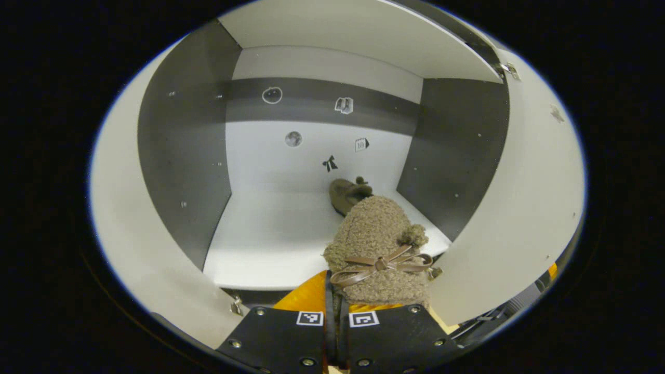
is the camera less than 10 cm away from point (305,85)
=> no
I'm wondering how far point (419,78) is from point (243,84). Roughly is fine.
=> 46 cm
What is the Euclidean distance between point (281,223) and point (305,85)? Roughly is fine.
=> 35 cm
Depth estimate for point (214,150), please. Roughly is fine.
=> 26 cm
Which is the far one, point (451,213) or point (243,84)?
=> point (451,213)
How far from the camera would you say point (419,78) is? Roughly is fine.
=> 32 cm
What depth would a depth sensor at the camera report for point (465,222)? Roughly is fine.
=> 30 cm
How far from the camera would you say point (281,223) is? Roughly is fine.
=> 34 cm
